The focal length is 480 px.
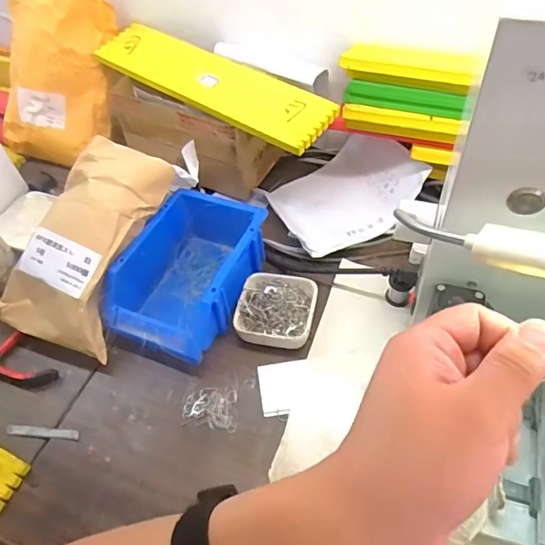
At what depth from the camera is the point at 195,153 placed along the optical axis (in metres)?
0.613

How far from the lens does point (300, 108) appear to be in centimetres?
54.0

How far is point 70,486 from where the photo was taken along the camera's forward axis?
439 millimetres

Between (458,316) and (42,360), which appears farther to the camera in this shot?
(42,360)

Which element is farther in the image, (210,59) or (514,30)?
(210,59)

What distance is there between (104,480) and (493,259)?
38.5 cm

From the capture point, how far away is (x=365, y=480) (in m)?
0.204

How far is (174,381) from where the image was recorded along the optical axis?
49.4 centimetres

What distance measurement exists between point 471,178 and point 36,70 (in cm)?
62.8

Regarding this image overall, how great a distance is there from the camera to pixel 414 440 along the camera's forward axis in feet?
0.657

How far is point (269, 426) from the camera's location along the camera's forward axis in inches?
18.05

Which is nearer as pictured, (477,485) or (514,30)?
(477,485)

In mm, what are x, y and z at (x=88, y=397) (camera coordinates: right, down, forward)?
(-191, 130, 494)

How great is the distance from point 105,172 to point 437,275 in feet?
1.175

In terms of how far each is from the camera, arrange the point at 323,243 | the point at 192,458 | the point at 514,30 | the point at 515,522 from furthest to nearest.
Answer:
the point at 323,243
the point at 192,458
the point at 515,522
the point at 514,30

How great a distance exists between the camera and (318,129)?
518 mm

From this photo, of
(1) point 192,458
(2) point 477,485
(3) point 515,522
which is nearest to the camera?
(2) point 477,485

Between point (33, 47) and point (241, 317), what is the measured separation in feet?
1.595

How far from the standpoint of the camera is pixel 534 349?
0.223 metres

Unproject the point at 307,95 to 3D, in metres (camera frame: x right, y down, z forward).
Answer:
(0.041, -0.204, 0.549)

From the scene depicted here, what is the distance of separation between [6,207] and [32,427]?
1.148 feet

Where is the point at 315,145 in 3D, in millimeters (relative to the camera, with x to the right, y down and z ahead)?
(62, -184, 691)

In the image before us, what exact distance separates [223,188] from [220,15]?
225mm
